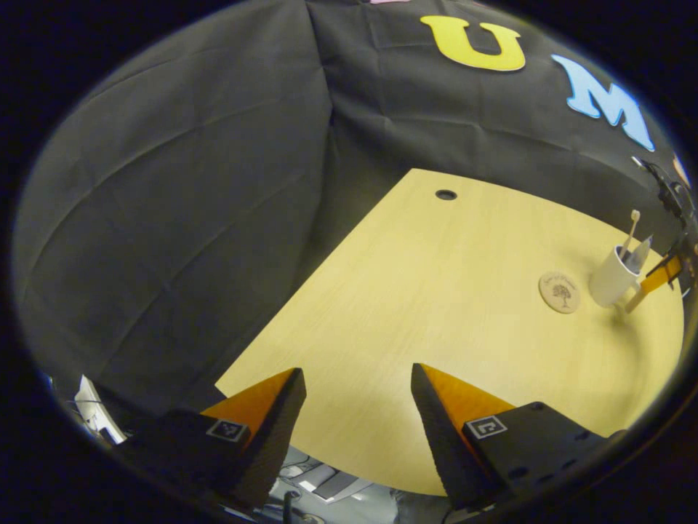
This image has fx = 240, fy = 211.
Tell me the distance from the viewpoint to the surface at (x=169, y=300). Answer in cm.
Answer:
About 55.3 cm.
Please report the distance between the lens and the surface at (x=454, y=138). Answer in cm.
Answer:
Somewhere near 60.7 cm.
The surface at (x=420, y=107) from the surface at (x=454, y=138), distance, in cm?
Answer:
It's about 16.6 cm.
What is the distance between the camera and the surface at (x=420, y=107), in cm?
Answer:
Maybe 58.4 cm.
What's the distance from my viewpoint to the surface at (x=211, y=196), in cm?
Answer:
Roughly 58.3 cm from the viewpoint.
